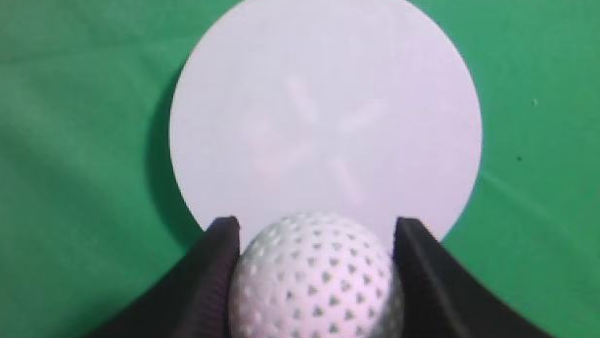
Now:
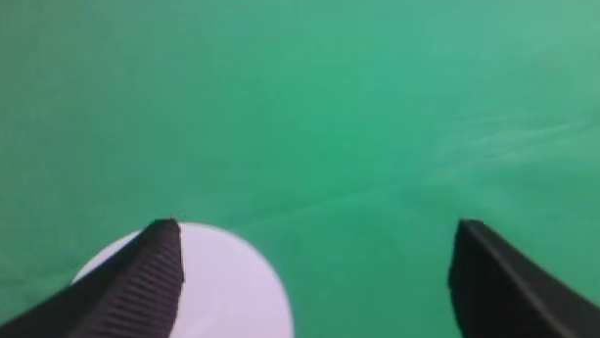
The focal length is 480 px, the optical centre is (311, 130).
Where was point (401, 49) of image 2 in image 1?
out of view
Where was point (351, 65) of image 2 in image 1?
out of view
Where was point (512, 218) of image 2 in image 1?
out of view
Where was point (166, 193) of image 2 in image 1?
out of view
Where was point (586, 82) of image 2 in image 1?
out of view
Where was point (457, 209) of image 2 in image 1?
out of view
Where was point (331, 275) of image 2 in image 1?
[552, 84]
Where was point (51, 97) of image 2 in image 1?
out of view
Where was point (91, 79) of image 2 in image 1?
out of view
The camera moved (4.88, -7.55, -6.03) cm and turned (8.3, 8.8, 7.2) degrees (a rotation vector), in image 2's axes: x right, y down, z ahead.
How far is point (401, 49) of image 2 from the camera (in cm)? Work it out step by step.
Match in image 1: out of view, so can't triangulate
Depth: about 25.5 cm
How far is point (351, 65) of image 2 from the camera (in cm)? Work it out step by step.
Match in image 1: out of view, so can't triangulate
Depth: about 25.6 cm
